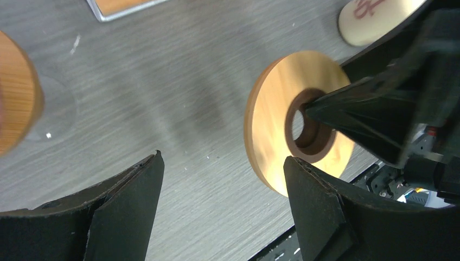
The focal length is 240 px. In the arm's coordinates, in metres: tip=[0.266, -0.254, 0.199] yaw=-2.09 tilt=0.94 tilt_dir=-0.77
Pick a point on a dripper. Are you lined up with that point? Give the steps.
Dripper: at (268, 125)
Spot straight below the gripper: (183, 147)
Offset right in the picture ≈ 0.035 m
Offset up in the picture ≈ 0.023 m
Picture right, in the arm's axes = (cos(yaw), sin(yaw)) = (cos(-2.09), sin(-2.09)) = (-0.496, -0.868)
Picture up, in the arm's axes = (-sin(yaw), cos(yaw)) = (0.868, -0.496)
Move = offset right · picture right + offset up · picture up = 0.035 · (-0.496, -0.868) + 0.023 · (0.868, -0.496) = (0.003, -0.042) m
New position = tip + move = (0.266, -0.254) + (0.003, -0.042) = (0.269, -0.296) m
Distance to move = √(0.003² + (-0.042)²) = 0.042 m
Lined up (within 0.02 m)? 0.042 ≥ 0.02, so no
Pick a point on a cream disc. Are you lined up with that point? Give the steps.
Cream disc: at (374, 16)
Spot straight below the gripper: (183, 147)
Offset right in the picture ≈ 0.263 m
Offset up in the picture ≈ 0.191 m
Picture right, in the arm's axes = (cos(yaw), sin(yaw)) = (cos(-2.09), sin(-2.09)) = (-0.496, -0.868)
Picture up, in the arm's axes = (-sin(yaw), cos(yaw)) = (0.868, -0.496)
Move = offset right · picture right + offset up · picture up = 0.263 · (-0.496, -0.868) + 0.191 · (0.868, -0.496) = (0.035, -0.323) m
New position = tip + move = (0.266, -0.254) + (0.035, -0.323) = (0.301, -0.577) m
Distance to move = √(0.035² + (-0.323)²) = 0.325 m
Lined up (within 0.02 m)? 0.325 ≥ 0.02, so no
